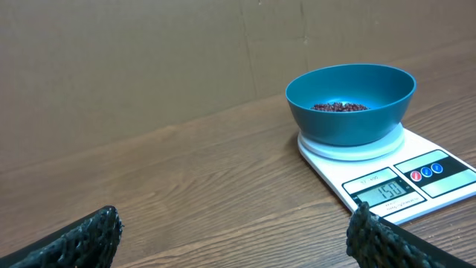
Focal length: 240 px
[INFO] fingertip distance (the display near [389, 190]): 24.9 cm
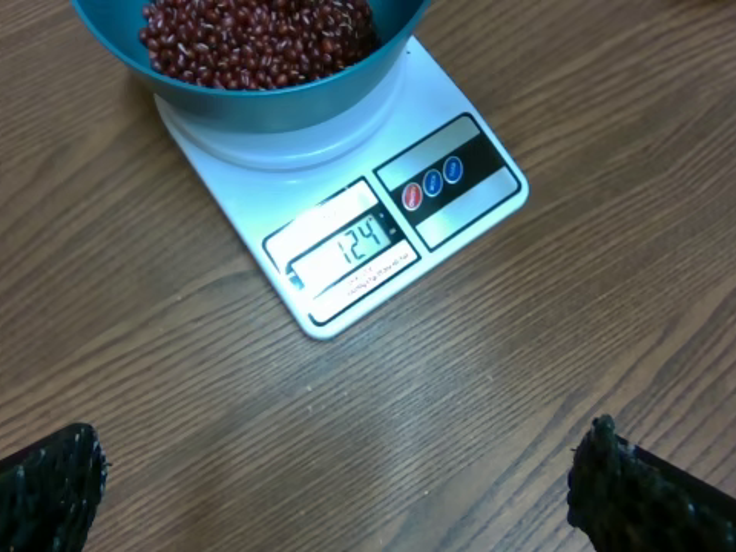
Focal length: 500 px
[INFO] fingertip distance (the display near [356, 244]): 18.0 cm
